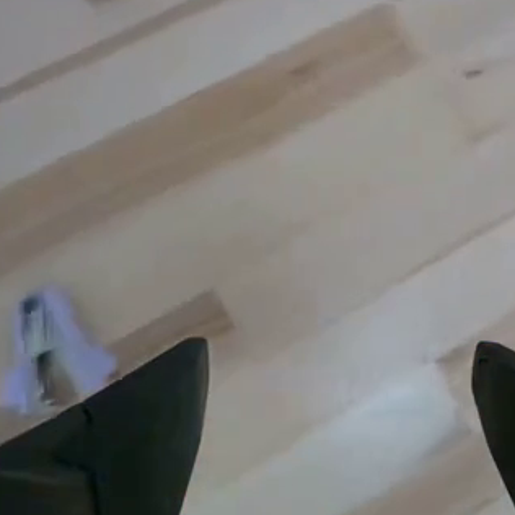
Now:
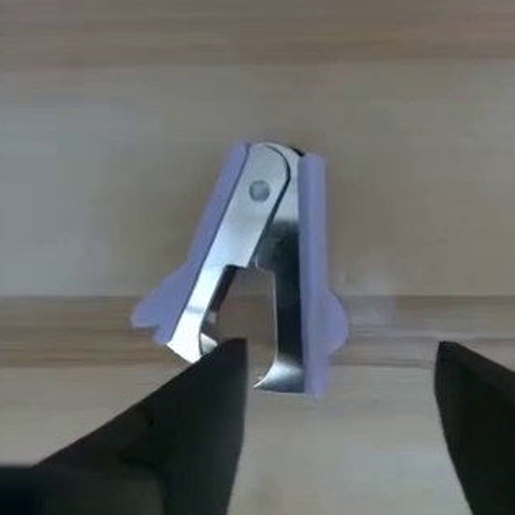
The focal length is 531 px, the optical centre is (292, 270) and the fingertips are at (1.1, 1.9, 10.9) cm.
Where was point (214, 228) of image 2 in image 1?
[19, 344]
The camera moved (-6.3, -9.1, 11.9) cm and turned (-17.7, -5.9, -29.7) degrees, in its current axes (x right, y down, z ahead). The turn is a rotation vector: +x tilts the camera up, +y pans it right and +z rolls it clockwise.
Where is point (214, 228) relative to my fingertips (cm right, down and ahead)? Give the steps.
Match in image 1: (19, 344)
Lens distortion: small
Without the rotation = (19, 344) rotated by (17.7, 5.9, 29.7) degrees = (114, 54)
Shift in y = 54 - 228 = -174 px
Pixels from centre = 54 - 270 = -216 px
Depth = (focal length * move down - pixels from centre * move ahead) / shift = (531 * (-9.1) - (-216) * 11.9) / (-174) = (-4832.1 - (-2570.4)) / (-174) = -2261.7 / (-174) = 13.0 cm
Right of the camera = (x - centre x) * depth / focal length = (214 - 292) * 13.0 / 531 = -1.9 cm
Down from the camera = (y - centre y) * depth / focal length = (228 - 270) * 13.0 / 531 = -1.0 cm
From the fingertips = (right, down, depth) - fingertips = (-1.9, -1.0, 13.0) - (1.1, 1.9, 10.9) = (-3.0, -2.9, 2.1) cm
If I closed now, would that point be between the fingertips? no
